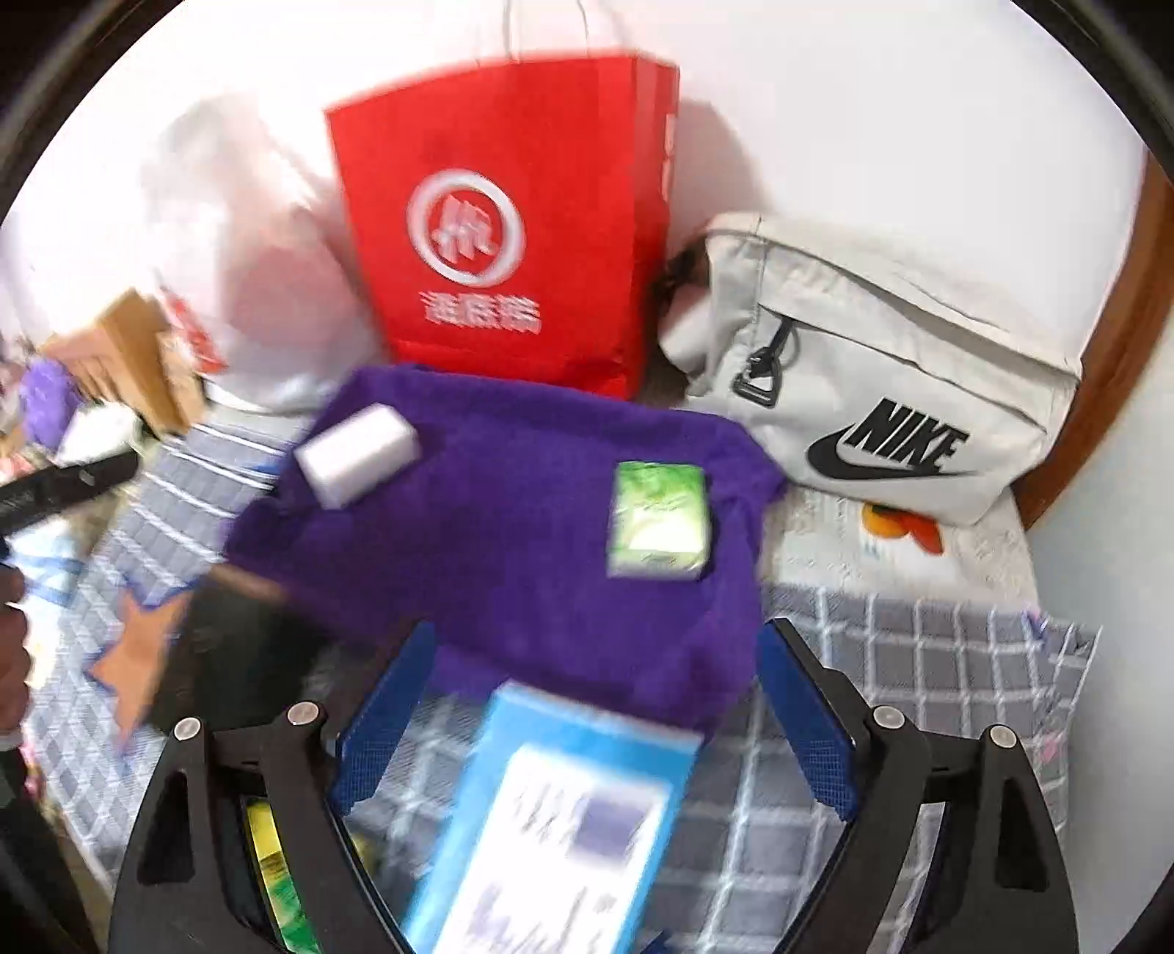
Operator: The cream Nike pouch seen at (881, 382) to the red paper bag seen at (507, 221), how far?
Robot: About 25.9 cm.
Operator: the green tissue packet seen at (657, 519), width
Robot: About 6.0 cm.
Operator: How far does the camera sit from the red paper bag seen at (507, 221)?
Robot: About 24.3 cm.
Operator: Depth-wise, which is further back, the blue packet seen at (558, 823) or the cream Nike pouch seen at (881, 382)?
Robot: The cream Nike pouch.
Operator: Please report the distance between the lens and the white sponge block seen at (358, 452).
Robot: About 28.7 cm.
